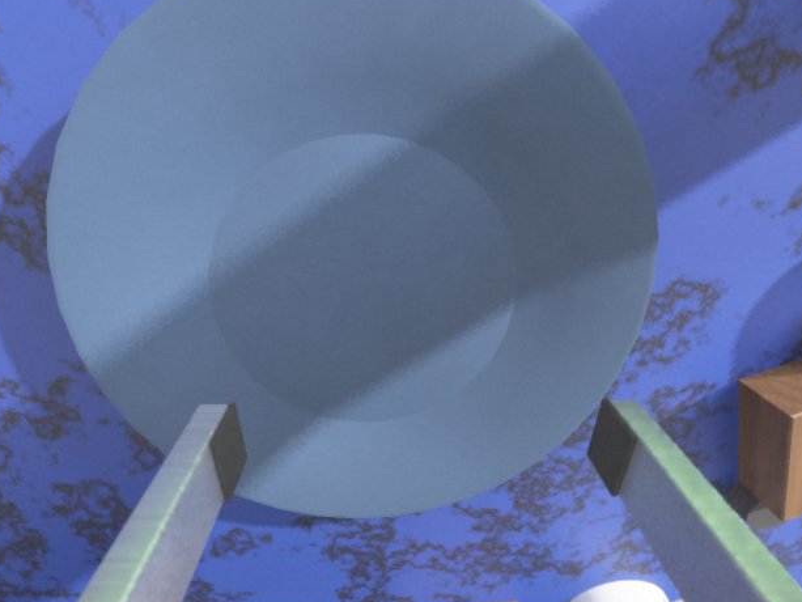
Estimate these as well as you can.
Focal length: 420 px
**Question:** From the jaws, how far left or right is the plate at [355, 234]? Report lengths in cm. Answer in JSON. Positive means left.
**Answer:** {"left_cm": 2.3}

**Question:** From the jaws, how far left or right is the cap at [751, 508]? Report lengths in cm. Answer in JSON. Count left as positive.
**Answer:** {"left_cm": -22.5}

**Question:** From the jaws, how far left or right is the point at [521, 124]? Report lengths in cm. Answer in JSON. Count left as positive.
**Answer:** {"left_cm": -4.3}

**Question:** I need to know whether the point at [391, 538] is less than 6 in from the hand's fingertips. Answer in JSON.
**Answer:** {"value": false}

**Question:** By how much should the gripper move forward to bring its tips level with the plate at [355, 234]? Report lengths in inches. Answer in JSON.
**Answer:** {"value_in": 3.6}

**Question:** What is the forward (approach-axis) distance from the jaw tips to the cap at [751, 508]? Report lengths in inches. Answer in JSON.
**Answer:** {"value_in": 3.4}

